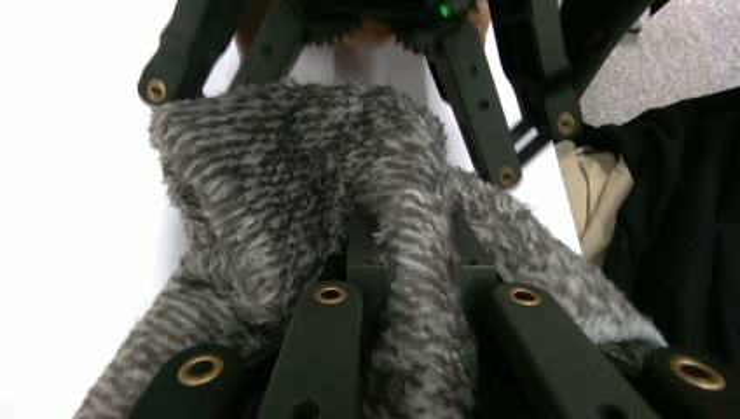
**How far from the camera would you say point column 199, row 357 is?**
0.058 m.

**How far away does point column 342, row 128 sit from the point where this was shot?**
0.089 m.

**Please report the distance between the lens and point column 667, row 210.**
0.242 m.

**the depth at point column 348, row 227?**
0.086 m.

